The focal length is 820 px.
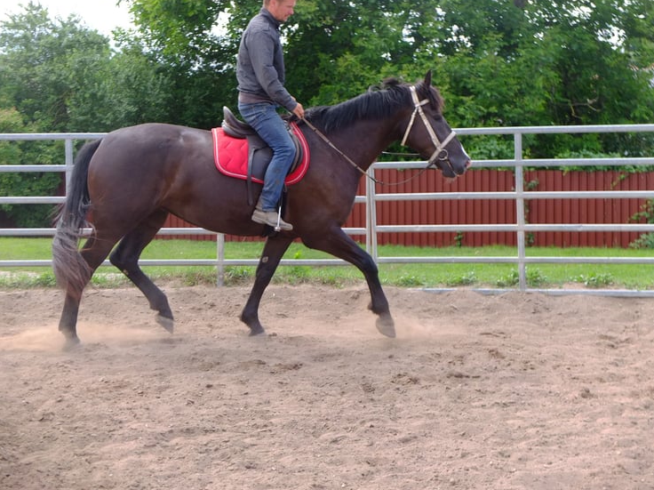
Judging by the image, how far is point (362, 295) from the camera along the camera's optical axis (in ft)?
27.7

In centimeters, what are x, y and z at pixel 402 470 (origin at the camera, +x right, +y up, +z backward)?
(35, -104, -379)

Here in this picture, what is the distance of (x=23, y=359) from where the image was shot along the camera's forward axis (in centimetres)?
591

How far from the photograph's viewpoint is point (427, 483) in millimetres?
3645

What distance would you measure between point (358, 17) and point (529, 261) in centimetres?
1217

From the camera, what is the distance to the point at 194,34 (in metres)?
20.6

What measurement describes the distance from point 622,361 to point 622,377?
516mm

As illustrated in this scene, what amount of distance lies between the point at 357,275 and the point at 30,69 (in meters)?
19.4

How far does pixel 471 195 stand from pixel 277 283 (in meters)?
2.30

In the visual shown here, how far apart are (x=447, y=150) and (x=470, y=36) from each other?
14.3m

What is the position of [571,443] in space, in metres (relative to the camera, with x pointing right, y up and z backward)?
(1.23, -1.00, -4.14)

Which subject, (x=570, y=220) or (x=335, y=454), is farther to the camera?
(x=570, y=220)

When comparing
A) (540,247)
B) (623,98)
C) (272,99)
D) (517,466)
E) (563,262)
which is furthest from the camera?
(623,98)

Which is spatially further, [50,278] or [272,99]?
[50,278]

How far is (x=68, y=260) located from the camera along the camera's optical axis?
20.8 feet

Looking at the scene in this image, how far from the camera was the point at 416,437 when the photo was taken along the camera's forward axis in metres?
4.22

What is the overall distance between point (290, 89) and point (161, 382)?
51.3 ft

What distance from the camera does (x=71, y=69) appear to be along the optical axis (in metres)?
23.8

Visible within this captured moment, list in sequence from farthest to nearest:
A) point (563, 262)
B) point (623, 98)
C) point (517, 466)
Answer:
point (623, 98), point (563, 262), point (517, 466)

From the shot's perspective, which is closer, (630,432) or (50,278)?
(630,432)

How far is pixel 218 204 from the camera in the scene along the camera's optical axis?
6511 mm

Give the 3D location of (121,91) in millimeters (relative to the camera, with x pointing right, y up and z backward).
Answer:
(-5398, 4034, -21609)

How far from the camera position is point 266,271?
6.88 meters
